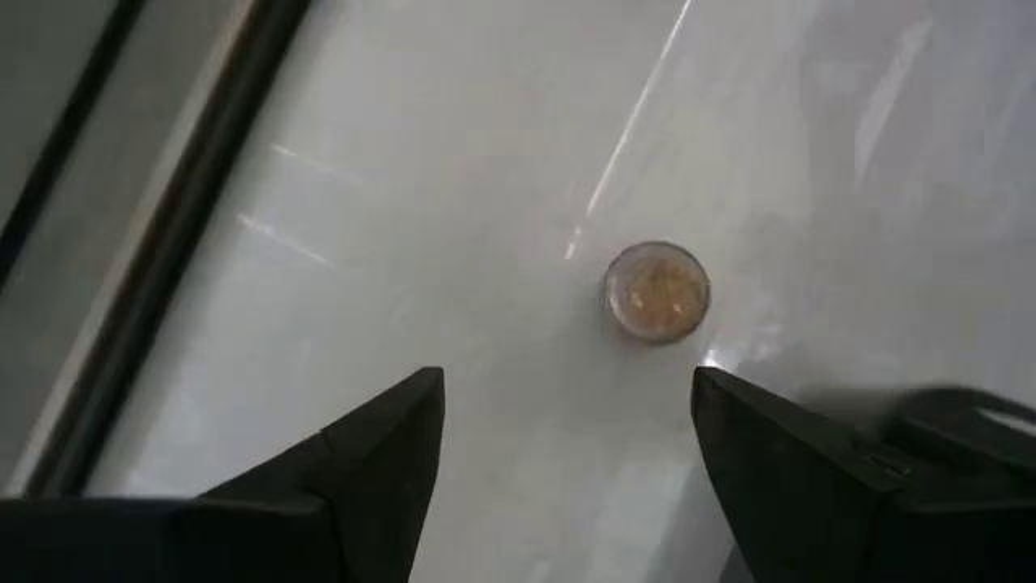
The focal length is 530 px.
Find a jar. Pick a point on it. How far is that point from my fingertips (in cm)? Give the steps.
Where the fingertips would meet: at (571, 388), depth ≈ 11.0 cm
Jar: at (658, 292), depth ≈ 18.5 cm
Ahead = object depth − fingertip depth = 18.5 − 11.0 = 7.5 cm
Right of the fingertips ≈ 3.7 cm
Down from the fingertips ≈ -2.1 cm
Total distance = √(ahead² + right² + down²) = √(7.5² + 3.7² + (-2.1)²) = 8.6 cm
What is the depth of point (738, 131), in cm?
24.0
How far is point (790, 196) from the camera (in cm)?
23.6
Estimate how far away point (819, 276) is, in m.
0.232
